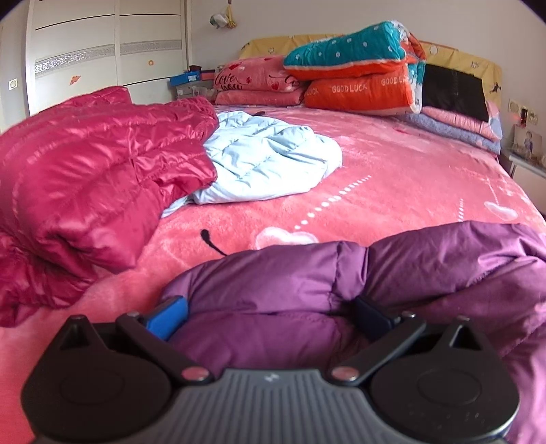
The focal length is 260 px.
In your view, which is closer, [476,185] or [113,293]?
[113,293]

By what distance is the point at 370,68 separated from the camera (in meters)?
0.839

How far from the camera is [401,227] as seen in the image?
0.264 meters

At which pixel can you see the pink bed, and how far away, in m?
(392, 178), 0.399 m

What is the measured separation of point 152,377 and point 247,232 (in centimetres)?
20.1

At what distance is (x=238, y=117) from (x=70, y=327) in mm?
382

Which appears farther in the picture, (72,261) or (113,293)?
(113,293)

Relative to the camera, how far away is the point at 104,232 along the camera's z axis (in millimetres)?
119

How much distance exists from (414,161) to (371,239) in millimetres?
399

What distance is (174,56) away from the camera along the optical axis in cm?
185.8

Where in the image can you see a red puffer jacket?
(85,191)

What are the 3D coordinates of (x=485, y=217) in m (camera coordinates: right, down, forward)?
(0.347, -0.037, 0.297)

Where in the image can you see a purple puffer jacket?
(427, 270)

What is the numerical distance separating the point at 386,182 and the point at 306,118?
61.5 centimetres

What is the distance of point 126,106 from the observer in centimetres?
24.2

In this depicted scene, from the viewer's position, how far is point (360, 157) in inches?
19.30

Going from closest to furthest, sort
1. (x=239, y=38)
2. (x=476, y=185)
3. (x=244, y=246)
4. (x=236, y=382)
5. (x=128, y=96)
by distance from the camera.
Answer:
(x=236, y=382) < (x=244, y=246) < (x=128, y=96) < (x=476, y=185) < (x=239, y=38)

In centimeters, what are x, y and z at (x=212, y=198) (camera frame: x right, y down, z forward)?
(-6.4, -4.6, 27.6)

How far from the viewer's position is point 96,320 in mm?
151

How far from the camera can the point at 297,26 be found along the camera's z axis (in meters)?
1.360

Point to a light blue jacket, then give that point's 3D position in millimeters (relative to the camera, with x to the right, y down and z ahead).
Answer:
[270,161], at (0, -90, 281)
